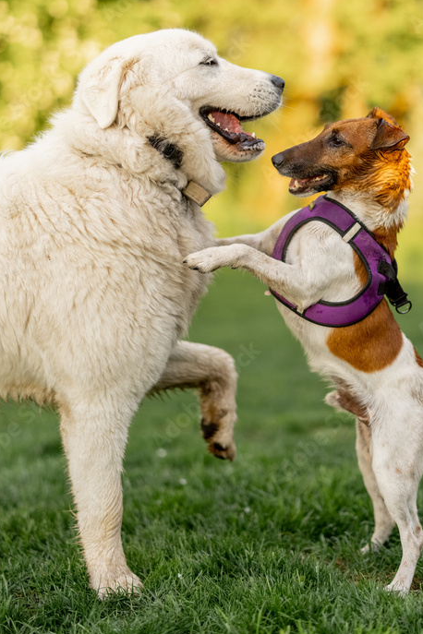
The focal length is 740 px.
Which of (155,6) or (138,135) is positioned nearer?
(138,135)

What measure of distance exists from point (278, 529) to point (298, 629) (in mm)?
1071

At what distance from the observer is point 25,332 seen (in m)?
3.10

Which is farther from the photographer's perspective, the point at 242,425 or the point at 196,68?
the point at 242,425

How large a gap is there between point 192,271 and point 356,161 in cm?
94

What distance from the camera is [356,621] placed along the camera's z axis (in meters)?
2.61

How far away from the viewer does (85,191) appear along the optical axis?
3.14 m

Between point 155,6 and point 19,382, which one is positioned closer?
point 19,382

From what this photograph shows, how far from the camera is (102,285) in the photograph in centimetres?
306

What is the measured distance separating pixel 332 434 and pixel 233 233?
10.2 meters

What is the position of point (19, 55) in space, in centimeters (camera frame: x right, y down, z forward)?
(-221, -302, 857)

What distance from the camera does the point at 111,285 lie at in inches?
121

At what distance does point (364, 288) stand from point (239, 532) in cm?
135

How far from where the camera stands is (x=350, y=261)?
3300mm

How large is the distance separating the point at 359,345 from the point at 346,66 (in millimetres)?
16303

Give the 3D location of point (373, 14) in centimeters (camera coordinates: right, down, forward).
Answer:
(397, -742, 1776)

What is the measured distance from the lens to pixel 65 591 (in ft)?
10.2

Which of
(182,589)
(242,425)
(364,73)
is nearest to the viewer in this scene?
(182,589)

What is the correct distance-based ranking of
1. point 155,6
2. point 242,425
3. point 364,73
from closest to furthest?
point 242,425 → point 155,6 → point 364,73

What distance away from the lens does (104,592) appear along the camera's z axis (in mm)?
3060

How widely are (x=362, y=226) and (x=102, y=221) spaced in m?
1.16

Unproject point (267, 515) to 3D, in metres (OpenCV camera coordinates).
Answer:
(0.29, 1.01, 3.86)

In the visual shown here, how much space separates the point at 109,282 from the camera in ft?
10.1
